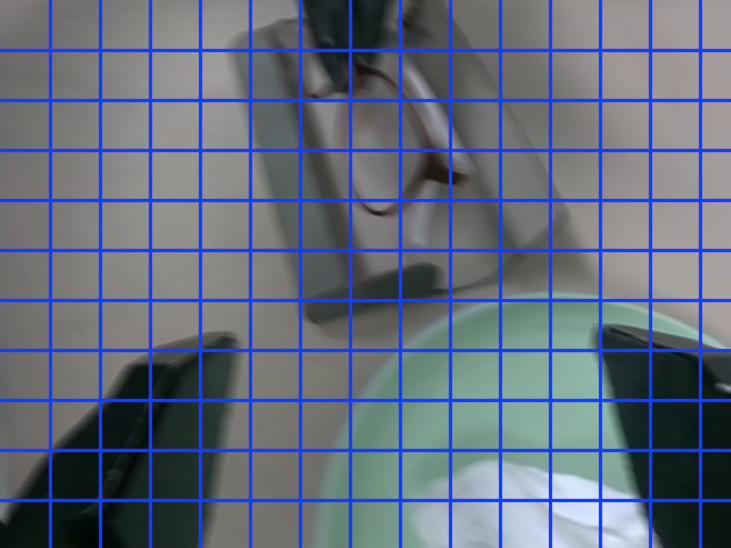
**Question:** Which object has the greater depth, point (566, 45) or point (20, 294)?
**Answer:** point (566, 45)

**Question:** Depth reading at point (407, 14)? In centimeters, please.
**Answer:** 27 centimetres

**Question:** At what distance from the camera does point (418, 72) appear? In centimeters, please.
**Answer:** 27 centimetres

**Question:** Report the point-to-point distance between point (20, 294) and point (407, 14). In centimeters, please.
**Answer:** 21 centimetres

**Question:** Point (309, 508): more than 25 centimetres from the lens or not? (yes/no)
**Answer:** no

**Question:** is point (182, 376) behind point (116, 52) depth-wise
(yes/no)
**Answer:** no

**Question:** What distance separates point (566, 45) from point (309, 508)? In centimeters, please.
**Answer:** 27 centimetres

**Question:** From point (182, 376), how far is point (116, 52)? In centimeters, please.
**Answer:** 26 centimetres

